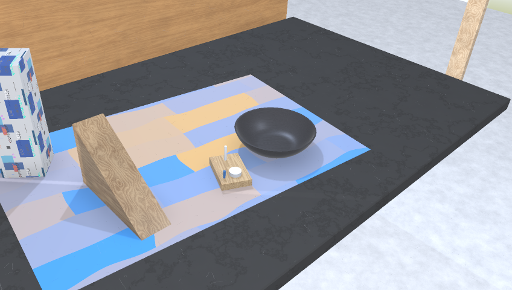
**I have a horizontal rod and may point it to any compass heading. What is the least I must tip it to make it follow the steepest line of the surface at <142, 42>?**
90°

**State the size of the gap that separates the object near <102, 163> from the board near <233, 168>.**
10 cm

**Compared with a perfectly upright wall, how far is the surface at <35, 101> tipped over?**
0°

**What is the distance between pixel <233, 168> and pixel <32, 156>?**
32 cm

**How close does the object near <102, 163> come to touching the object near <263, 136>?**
19 cm

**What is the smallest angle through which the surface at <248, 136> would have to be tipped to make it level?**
38°

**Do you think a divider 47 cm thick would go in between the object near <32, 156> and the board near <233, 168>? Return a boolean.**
false

